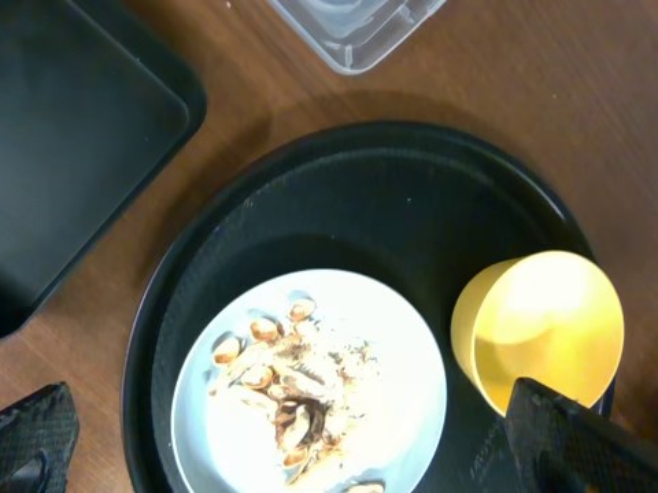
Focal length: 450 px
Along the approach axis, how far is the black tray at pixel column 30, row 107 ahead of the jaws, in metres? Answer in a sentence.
Ignoring sideways offset, the black tray at pixel column 30, row 107 is ahead of the fingertips along the approach axis by 0.199 metres.
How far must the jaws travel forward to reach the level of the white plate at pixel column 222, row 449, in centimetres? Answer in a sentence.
To be level with the white plate at pixel column 222, row 449, the gripper must still advance 13.5 centimetres.
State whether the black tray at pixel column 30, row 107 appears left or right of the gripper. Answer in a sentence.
The black tray at pixel column 30, row 107 lies to the gripper's left.
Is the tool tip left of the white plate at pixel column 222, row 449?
No.
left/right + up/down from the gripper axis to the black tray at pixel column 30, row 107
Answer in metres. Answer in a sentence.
Aligning the claw with the black tray at pixel column 30, row 107 in the gripper's own frame takes 0.156 metres to the left and 0.032 metres up.
